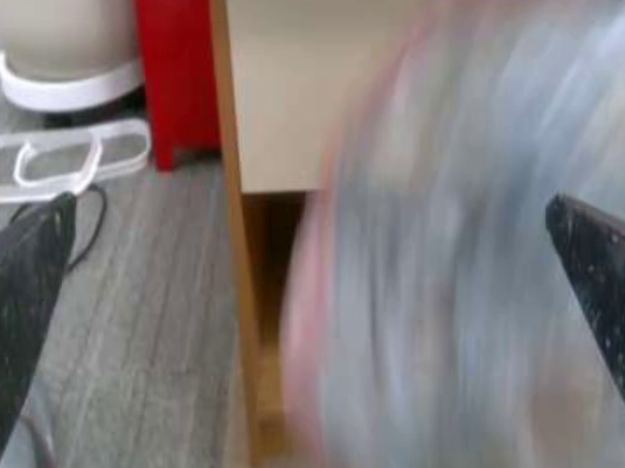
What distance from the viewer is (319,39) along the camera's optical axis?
16.26 inches

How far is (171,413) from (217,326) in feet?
0.407

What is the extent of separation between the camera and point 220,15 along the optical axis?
0.405 meters

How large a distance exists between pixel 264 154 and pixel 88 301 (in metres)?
0.470

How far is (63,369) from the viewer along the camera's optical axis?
72.7cm

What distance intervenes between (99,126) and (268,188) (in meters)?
0.759

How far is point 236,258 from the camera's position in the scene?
0.510 metres

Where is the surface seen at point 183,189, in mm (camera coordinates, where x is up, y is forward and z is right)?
(59, 987, -228)

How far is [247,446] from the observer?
0.656 m

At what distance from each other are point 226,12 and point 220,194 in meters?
0.588

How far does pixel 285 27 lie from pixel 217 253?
0.504m

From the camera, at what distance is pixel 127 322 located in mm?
781

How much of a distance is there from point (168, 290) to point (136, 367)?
0.119 meters

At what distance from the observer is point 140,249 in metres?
0.886

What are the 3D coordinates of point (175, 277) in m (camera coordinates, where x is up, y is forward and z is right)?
(-0.049, 0.841, -0.206)

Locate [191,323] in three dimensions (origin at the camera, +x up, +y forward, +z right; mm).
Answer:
(-93, 781, -169)

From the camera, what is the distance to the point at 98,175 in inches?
40.05

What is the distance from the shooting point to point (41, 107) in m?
1.064
